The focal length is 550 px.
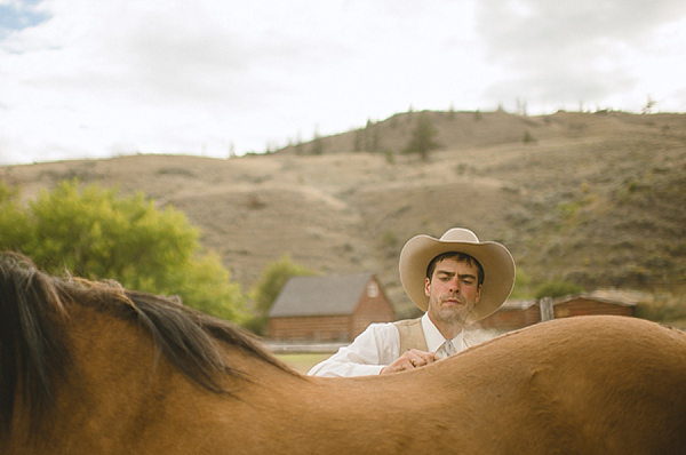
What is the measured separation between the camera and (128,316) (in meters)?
1.91

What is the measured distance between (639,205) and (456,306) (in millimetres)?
46492

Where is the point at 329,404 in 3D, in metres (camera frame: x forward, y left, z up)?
(1.74, 0.04, -0.56)

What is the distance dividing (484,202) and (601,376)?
2545 inches

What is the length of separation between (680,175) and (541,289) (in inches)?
629

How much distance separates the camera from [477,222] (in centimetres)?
6012

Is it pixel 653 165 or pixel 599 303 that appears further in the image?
pixel 653 165

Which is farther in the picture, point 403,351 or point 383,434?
point 403,351

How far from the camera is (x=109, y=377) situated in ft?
5.75

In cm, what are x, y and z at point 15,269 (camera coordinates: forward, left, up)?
(188, 112, -14)

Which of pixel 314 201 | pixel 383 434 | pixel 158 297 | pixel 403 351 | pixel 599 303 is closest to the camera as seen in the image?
pixel 383 434

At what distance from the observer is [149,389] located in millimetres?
1741

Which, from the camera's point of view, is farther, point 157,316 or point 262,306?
point 262,306

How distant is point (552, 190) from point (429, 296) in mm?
63385

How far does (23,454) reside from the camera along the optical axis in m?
1.64

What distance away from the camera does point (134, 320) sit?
1899 millimetres

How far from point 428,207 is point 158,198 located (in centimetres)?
3826

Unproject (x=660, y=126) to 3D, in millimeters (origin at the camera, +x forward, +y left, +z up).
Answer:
(53594, -30866, 9844)

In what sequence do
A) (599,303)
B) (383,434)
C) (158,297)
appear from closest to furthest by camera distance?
1. (383,434)
2. (158,297)
3. (599,303)

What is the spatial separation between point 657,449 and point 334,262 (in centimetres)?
6089

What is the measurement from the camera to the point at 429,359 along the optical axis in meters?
2.22

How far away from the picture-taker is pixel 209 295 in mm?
33188

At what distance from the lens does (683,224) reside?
125ft
